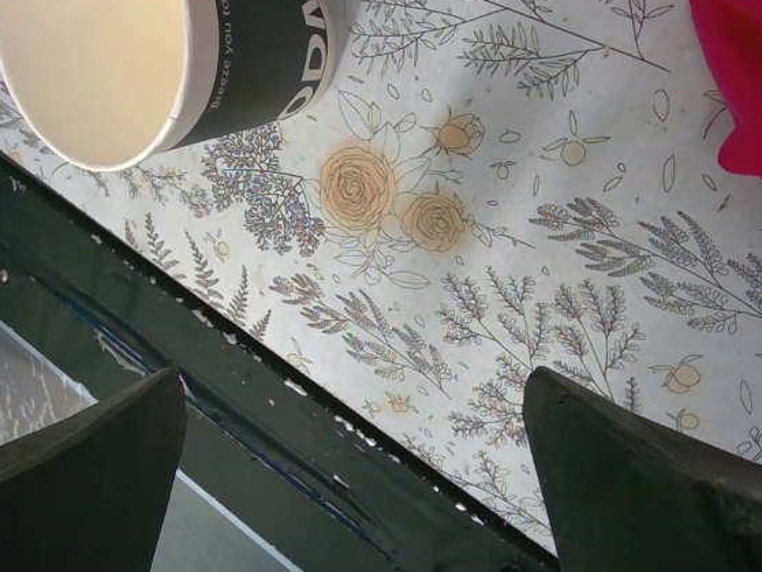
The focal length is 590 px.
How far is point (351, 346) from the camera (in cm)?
30.7
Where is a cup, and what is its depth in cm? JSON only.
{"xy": [156, 59], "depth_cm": 17.8}
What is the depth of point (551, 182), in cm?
23.6
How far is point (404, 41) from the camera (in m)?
0.246
